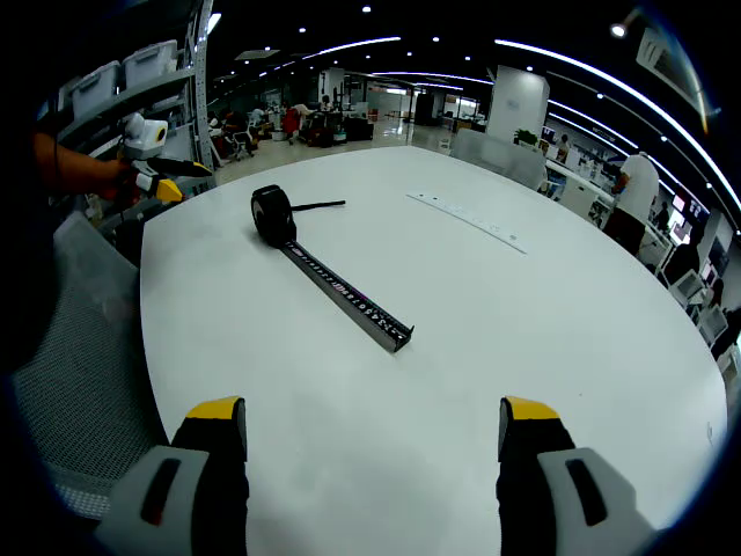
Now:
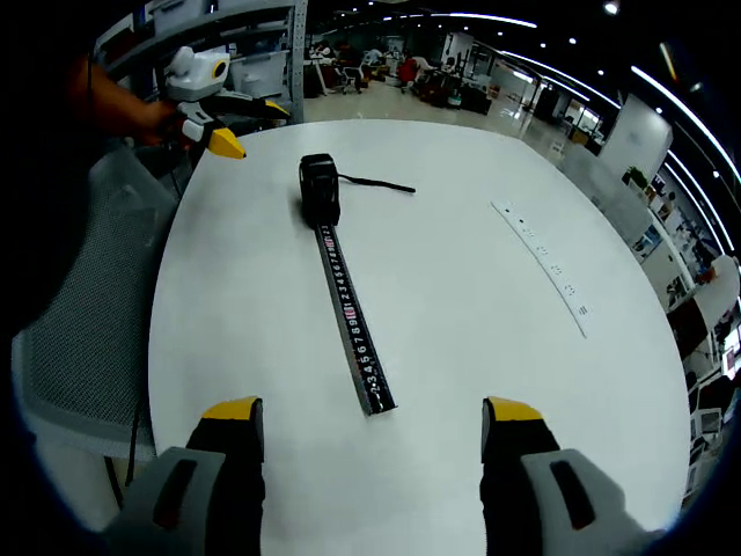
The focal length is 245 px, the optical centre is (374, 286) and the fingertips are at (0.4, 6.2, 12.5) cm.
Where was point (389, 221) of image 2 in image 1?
[336, 228]
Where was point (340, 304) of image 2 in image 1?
[329, 285]
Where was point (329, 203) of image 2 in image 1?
[286, 223]
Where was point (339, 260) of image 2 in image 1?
[311, 259]
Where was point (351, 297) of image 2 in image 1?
[334, 277]
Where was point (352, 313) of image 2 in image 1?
[341, 287]
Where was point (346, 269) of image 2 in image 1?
[320, 262]
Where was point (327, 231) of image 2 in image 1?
[290, 245]
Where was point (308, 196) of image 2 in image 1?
[263, 224]
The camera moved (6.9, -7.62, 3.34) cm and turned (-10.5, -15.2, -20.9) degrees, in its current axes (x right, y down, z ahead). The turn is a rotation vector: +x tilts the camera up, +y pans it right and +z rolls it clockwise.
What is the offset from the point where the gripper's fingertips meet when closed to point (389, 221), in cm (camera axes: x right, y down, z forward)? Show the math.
Match in image 1: (336, 228)
Lens distortion: small
Corrected for the turn = (336, 228) rotated by (10.5, 15.2, 20.9) degrees = (433, 180)
Shift in x = 433 - 389 = 44 px
Pixels from centre = 433 - 374 = 59 px
Depth = (focal length * move right - pixels from centre * move ahead) / shift = (245 * 6.9 - 59 * 3.34) / 44 = (1690.5 - 197.06) / 44 = 1493.44 / 44 = 33.9 cm
Right of the camera ~ 2.2 cm
Down from the camera ~ -9.2 cm
From the fingertips = (right, down, depth) - fingertips = (2.2, -9.2, 33.9) - (0.4, 6.2, 12.5) = (1.8, -15.4, 21.4) cm
Would closing now pinch that exact spot? no
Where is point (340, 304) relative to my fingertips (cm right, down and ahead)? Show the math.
Match in image 1: (329, 285)
Lens distortion: small
Corrected for the turn = (329, 285) rotated by (10.5, 15.2, 20.9) degrees = (405, 236)
Shift in y = 236 - 304 = -68 px
Pixels from centre = 236 - 286 = -50 px
Depth = (focal length * move down - pixels from centre * move ahead) / shift = (245 * (-7.62) - (-50) * 3.34) / (-68) = (-1866.9 - (-167)) / (-68) = -1699.9 / (-68) = 25.0 cm
Right of the camera = (x - centre x) * depth / focal length = (340 - 374) * 25.0 / 245 = -3.5 cm
Down from the camera = (y - centre y) * depth / focal length = (304 - 286) * 25.0 / 245 = 1.8 cm
From the fingertips = (right, down, depth) - fingertips = (-3.5, 1.8, 25.0) - (0.4, 6.2, 12.5) = (-3.9, -4.4, 12.5) cm
Would closing now pinch that exact spot? no
